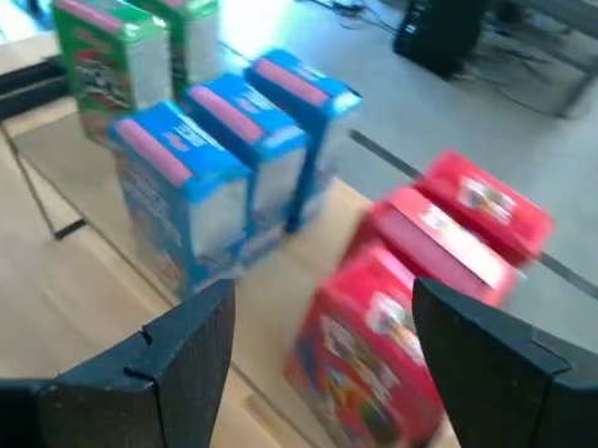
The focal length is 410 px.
i need the depth for the spot at column 243, row 131
Use a full sentence. -> The spot at column 243, row 131 appears at a camera distance of 0.22 meters.
Find the distance between the spot at column 55, row 335 and the camera. Use a full sentence. -> The spot at column 55, row 335 has a depth from the camera of 0.40 meters.
Out of the red-pink boxes at column 380, row 314 and the spot at column 566, row 57, which is closer in? Use a full sentence. -> The nearer to the camera, of the red-pink boxes at column 380, row 314 and the spot at column 566, row 57, is the red-pink boxes at column 380, row 314.
Which is further off, the spot at column 545, row 352 or the spot at column 417, row 21? Use a full sentence. -> Out of the spot at column 545, row 352 and the spot at column 417, row 21, the one further from the camera is the spot at column 417, row 21.
Which of these two is further from the camera: the spot at column 371, row 46, the spot at column 543, row 198? Use a full sentence. -> When the spot at column 371, row 46 and the spot at column 543, row 198 are compared by camera distance, the farther is the spot at column 371, row 46.
Let me check the distance from the red-pink boxes at column 380, row 314 to the spot at column 371, row 46. Use a full sentence. -> The distance of the red-pink boxes at column 380, row 314 from the spot at column 371, row 46 is about 2.90 meters.
